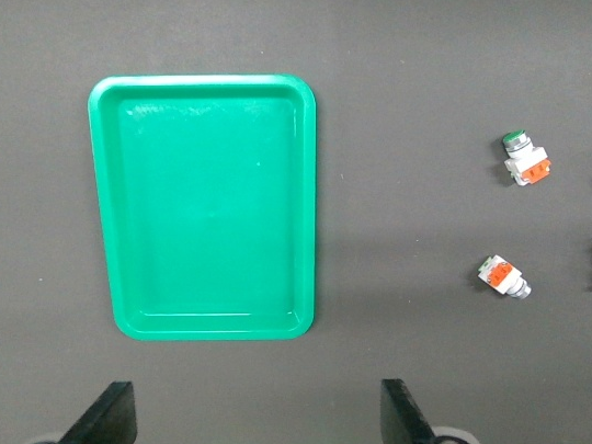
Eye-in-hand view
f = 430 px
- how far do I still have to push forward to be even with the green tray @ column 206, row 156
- Roughly 379 mm.
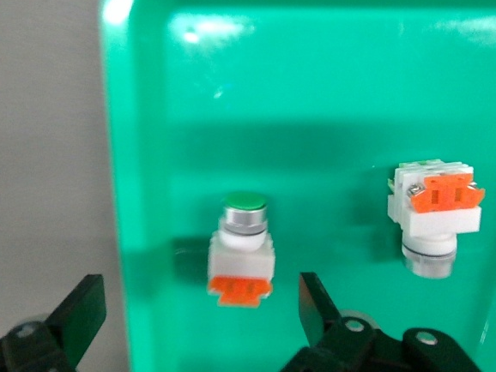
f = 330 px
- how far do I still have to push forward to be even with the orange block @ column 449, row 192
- Roughly 12 mm.
